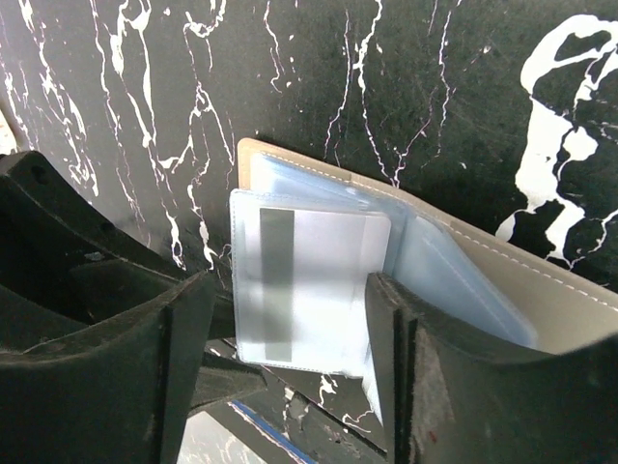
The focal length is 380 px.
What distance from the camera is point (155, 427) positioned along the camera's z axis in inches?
3.53

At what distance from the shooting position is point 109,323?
0.091 m

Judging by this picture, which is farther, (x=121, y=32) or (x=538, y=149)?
(x=121, y=32)

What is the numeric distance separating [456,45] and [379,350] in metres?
0.096

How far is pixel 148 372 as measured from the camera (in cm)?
8.5

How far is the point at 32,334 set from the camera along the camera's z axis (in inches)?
4.46

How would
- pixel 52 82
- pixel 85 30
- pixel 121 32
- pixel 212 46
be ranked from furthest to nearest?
1. pixel 52 82
2. pixel 85 30
3. pixel 121 32
4. pixel 212 46

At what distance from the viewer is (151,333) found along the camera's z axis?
0.284ft

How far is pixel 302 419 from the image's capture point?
10.36 inches

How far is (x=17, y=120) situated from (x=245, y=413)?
34.0 cm

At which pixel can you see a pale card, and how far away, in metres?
(320,232), 0.138 metres

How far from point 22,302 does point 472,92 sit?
0.151m

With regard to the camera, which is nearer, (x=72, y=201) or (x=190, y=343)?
(x=190, y=343)

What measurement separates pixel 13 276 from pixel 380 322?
133mm

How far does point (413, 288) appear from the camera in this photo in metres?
0.133

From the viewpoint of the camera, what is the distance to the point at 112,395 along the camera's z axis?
0.069m

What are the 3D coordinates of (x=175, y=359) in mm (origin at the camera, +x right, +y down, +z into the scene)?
(-37, 34, 103)

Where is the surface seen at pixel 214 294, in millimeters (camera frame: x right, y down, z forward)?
(-39, 24, 156)

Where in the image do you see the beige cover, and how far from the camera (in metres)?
(540, 291), 0.116 metres
